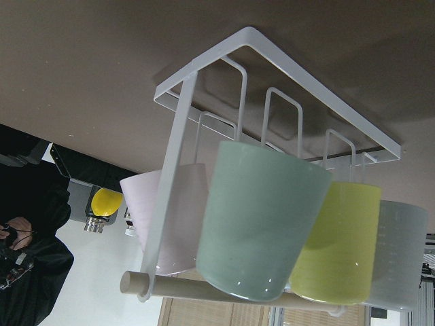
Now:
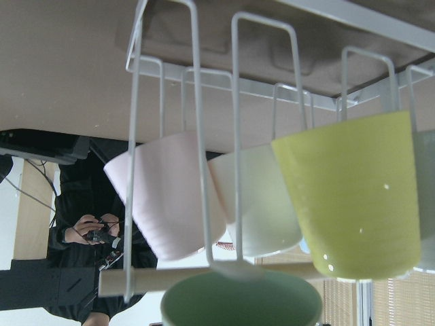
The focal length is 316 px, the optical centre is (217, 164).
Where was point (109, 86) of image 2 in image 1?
[116, 106]
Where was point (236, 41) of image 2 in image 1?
[266, 108]
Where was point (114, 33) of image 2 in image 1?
[157, 70]
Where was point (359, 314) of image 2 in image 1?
out of view
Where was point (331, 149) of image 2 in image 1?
[327, 203]
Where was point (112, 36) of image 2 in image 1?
[153, 71]
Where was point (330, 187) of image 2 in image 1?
[322, 230]
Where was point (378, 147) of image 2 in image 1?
[359, 207]
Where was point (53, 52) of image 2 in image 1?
[88, 67]
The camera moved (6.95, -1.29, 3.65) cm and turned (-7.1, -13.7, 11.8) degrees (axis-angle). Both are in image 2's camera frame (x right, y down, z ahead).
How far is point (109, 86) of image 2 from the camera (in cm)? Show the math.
Match in image 1: (116, 106)
Lens distortion: small
Corrected for the turn = (116, 106) rotated by (7.1, 13.7, -11.8) degrees = (179, 83)
Parallax in x = 179 - 109 = 70 px
Pixels from centre = 179 - 217 = -38 px
Depth = (focal length * move right - pixels from centre * move ahead) / parallax = (316 * 6.95 - (-38) * 3.65) / 70 = (2196.2 - (-138.7)) / 70 = 2334.9 / 70 = 33.4 cm
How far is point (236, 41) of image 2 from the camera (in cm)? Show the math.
Match in image 1: (266, 108)
Lens distortion: small
Corrected for the turn = (266, 108) rotated by (7.1, 13.7, -11.8) degrees = (332, 43)
Parallax in x = 332 - 236 = 96 px
Pixels from centre = 332 - 217 = 115 px
Depth = (focal length * move right - pixels from centre * move ahead) / parallax = (316 * 6.95 - 115 * 3.65) / 96 = (2196.2 - 419.75) / 96 = 1776.45 / 96 = 18.5 cm
